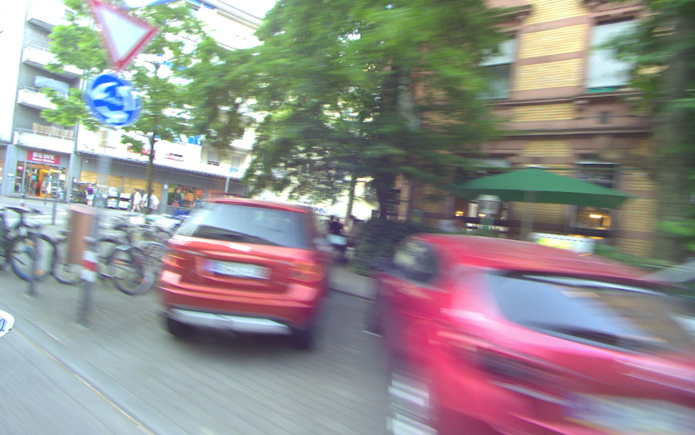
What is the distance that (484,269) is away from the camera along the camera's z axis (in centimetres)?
212

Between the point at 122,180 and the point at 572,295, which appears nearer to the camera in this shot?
the point at 572,295

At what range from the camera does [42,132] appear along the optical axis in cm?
2482

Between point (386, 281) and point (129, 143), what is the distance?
9.84 m

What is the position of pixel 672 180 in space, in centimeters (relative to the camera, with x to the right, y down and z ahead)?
(597, -82, 659)

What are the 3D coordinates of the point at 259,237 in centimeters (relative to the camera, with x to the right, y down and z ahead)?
(-96, 11, 382)

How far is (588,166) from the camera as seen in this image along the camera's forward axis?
10.00 metres

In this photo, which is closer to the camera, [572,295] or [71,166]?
[572,295]

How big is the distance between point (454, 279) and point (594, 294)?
0.77 m

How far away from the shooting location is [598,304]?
1937 mm

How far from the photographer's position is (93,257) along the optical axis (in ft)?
12.7

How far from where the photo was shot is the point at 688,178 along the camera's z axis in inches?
257

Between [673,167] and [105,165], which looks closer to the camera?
[673,167]

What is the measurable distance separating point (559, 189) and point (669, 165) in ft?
5.91

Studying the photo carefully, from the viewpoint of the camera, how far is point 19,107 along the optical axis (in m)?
24.7

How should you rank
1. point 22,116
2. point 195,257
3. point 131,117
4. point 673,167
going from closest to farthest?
point 195,257 < point 131,117 < point 673,167 < point 22,116

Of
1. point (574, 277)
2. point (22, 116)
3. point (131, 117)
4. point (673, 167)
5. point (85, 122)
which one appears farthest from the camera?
point (22, 116)

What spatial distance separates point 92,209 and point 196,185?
799cm

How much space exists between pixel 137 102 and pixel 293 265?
2.98 metres

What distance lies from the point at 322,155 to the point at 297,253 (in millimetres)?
3631

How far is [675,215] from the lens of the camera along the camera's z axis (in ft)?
21.8

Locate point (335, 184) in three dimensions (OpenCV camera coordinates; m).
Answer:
(-0.28, -0.84, 7.38)

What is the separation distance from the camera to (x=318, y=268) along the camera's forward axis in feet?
12.5
